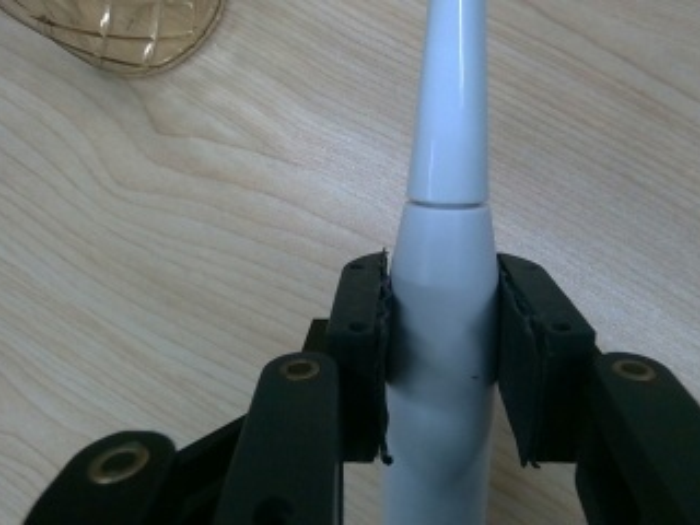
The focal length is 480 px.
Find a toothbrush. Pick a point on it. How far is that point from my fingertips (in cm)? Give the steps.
Where the fingertips would meet: at (437, 289), depth ~ 11.2 cm
Toothbrush: at (442, 263), depth ~ 8.6 cm
Forward = object depth - fingertip depth = 8.6 - 11.2 = -2.6 cm
Right of the fingertips ~ -0.1 cm
Down from the fingertips ~ -0.6 cm
Total distance = sqrt(forward**2 + right**2 + down**2) = sqrt((-2.6)**2 + (-0.1)**2 + (-0.6)**2) = 2.7 cm
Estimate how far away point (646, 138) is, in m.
0.154
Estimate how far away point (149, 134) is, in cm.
18.0
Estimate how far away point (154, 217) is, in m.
0.176
